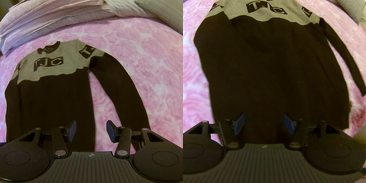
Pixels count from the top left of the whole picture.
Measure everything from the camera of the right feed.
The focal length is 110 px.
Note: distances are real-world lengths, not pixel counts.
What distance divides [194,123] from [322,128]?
0.183 meters

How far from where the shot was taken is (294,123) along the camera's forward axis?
10.0 centimetres

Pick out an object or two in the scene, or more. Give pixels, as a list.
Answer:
- large sweater (270,67)

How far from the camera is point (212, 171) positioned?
0.033m

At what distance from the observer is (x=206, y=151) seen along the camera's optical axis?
4.5cm

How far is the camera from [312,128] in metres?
0.089

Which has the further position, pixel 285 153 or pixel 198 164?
pixel 285 153

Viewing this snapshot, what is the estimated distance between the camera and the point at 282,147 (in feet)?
0.198

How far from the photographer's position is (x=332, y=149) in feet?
0.170

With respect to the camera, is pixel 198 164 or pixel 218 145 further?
pixel 218 145

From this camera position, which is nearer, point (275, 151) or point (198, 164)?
point (198, 164)

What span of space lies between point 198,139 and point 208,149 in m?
0.014

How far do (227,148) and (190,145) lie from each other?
27 millimetres

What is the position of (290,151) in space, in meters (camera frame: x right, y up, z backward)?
(0.010, -0.037, -0.056)

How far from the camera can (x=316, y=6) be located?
16.33 inches

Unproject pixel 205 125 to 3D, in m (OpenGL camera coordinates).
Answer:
(-0.061, -0.031, -0.076)

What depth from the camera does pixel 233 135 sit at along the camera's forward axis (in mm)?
71
